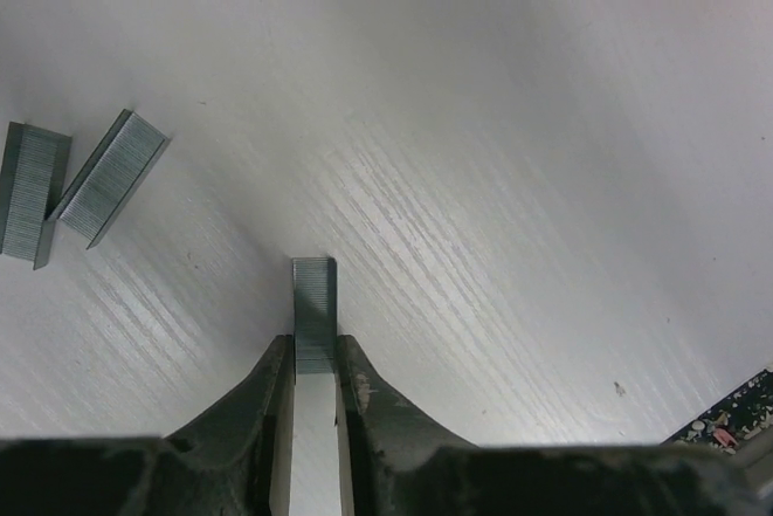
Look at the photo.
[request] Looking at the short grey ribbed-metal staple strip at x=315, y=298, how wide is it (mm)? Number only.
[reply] 12
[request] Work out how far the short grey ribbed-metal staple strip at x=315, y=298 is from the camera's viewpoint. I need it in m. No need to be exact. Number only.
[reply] 0.15
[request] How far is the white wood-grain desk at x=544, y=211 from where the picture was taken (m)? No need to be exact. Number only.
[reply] 0.15
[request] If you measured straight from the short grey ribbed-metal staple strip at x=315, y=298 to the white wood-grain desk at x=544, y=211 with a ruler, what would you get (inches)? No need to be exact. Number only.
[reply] 3
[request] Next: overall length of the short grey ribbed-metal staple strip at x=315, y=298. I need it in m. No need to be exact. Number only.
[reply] 0.04
